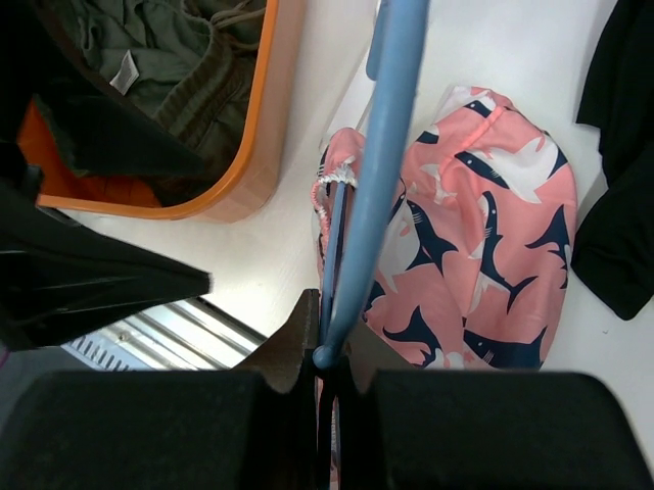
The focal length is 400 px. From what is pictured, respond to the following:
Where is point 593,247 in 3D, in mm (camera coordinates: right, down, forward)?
(273, -2, 413)

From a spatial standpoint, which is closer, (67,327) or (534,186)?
(67,327)

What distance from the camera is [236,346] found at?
46.0cm

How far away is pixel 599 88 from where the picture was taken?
0.416 meters

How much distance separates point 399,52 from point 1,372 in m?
0.623

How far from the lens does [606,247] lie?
409 millimetres

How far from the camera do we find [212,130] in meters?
0.367

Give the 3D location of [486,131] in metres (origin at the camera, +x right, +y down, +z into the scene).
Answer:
(0.165, -0.126, 0.422)

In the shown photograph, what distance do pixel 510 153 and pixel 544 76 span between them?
0.107 m

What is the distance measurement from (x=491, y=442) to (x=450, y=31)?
1.727 ft

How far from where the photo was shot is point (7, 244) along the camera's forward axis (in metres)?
0.130

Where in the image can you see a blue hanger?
(383, 153)

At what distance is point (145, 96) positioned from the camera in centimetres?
40.9

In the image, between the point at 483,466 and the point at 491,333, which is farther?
the point at 491,333

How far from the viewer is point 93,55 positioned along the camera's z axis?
41.2cm

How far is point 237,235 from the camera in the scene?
18.48 inches

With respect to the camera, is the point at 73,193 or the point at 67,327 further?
the point at 73,193

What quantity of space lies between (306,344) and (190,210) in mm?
236
